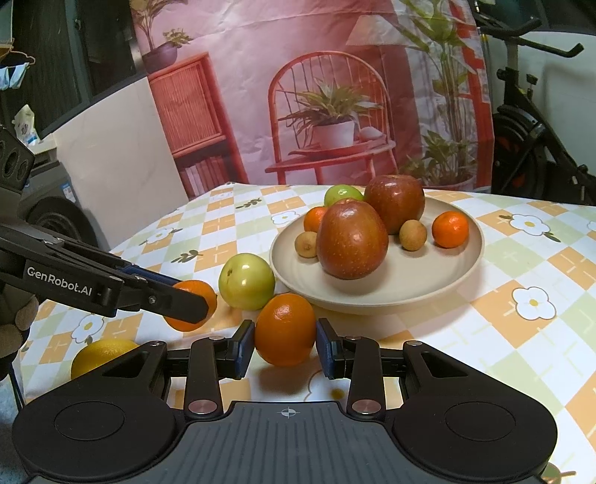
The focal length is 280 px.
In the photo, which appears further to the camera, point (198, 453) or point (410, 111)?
point (410, 111)

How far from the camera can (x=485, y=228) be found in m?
0.244

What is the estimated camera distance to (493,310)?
6.15 inches

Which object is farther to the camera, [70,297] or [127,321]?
[127,321]

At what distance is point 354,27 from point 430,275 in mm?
883

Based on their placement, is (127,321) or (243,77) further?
(243,77)

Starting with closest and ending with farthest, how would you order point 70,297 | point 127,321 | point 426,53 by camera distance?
point 70,297
point 127,321
point 426,53

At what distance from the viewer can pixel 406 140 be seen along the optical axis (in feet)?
2.804

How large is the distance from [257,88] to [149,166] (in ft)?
2.094

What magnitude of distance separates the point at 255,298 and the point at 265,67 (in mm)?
785

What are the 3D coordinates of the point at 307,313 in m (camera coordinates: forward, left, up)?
(0.143, -0.012, -0.028)

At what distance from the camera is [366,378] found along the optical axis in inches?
2.80

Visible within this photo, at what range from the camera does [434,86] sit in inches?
29.65

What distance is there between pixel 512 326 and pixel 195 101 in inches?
35.43

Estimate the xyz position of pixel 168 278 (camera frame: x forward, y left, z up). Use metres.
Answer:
(0.197, 0.089, -0.014)

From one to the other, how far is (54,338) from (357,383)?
0.377 metres

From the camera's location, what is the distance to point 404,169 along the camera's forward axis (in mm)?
909

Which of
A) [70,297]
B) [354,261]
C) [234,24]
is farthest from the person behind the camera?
[234,24]

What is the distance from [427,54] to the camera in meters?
0.688

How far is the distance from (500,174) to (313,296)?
1.282 meters

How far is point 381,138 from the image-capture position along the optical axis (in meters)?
0.846

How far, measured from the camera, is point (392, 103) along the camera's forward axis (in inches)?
30.92

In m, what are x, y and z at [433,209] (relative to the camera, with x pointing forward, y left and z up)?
(0.266, -0.160, 0.055)
